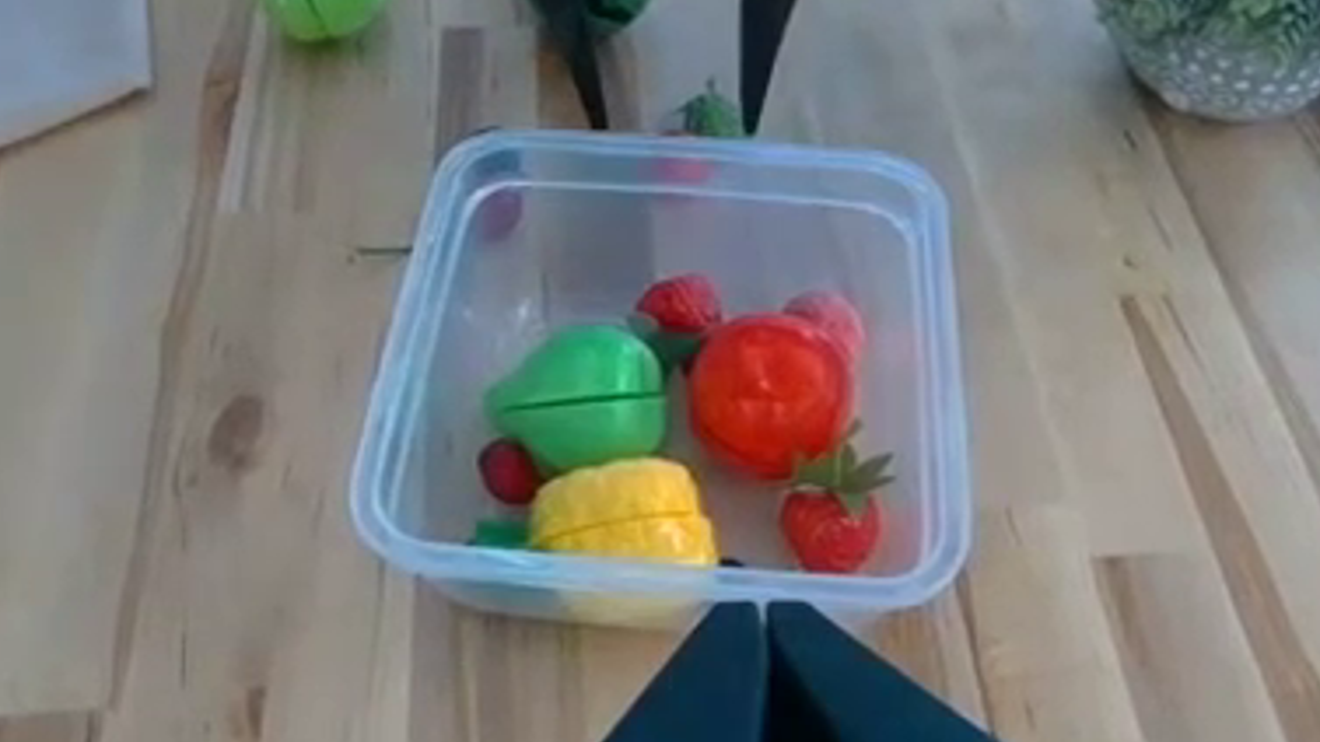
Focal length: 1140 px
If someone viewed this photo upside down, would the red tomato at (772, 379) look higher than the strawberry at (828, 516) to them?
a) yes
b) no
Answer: b)
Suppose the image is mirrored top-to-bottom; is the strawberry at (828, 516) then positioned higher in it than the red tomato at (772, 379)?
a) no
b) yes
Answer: b)
